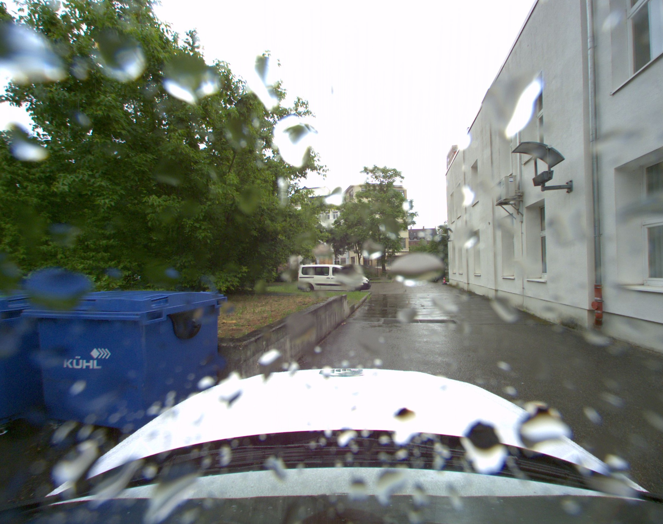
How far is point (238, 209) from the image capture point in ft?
22.9

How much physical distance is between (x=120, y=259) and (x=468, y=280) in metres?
15.6

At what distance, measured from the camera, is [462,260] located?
17.7m

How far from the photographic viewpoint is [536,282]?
7.76 meters

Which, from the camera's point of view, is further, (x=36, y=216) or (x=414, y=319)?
(x=414, y=319)

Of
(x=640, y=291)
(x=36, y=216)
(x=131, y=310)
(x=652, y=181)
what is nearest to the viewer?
(x=131, y=310)

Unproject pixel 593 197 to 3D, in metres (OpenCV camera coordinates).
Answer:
(5.48, -1.32, 5.47)

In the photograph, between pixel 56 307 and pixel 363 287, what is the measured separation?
592 inches

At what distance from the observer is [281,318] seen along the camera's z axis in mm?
4469

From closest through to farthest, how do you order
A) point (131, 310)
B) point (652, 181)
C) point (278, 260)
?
point (131, 310) → point (652, 181) → point (278, 260)

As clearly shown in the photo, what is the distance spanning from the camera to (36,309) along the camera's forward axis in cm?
229

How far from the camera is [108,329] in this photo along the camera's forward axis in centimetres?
219

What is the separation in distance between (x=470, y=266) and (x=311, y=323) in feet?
41.8

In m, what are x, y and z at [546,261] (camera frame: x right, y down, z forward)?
(5.89, -0.01, 7.16)

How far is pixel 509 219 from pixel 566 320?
5.06 metres

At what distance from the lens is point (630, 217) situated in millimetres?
5053

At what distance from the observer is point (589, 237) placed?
5697 millimetres

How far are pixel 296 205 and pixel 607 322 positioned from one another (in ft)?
27.5

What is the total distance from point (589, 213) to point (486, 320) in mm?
3405

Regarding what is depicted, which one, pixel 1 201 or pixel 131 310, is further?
pixel 1 201

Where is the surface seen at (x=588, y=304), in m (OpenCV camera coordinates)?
(5.61, 0.92, 5.67)

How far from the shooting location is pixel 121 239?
637 centimetres

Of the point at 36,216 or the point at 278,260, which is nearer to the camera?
the point at 36,216
